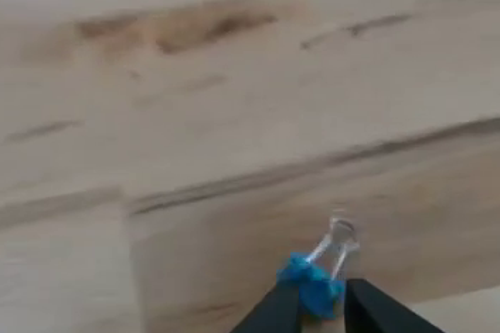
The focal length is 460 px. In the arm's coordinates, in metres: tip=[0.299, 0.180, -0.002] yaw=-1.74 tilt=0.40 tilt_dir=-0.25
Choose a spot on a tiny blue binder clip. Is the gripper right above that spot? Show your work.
Tiny blue binder clip: pixel (313, 282)
Where the gripper would land: (327, 295)
Gap right in the picture ≈ -0.004 m
Gap up in the picture ≈ 0.003 m
Picture right, in the arm's axes = (cos(yaw), sin(yaw)) = (cos(-1.74), sin(-1.74)) = (-0.168, -0.986)
Picture up, in the arm's axes = (-sin(yaw), cos(yaw)) = (0.986, -0.168)
Move = gap right · picture right + gap up · picture up = -0.004 · (-0.168, -0.986) + 0.003 · (0.986, -0.168) = (0.004, 0.003) m
New position = tip + move = (0.299, 0.180) + (0.004, 0.003) = (0.303, 0.183) m
Length of the move = √(0.004² + 0.003²) = 0.005 m
Lined up (within 0.02 m)? 0.005 < 0.02, so yes
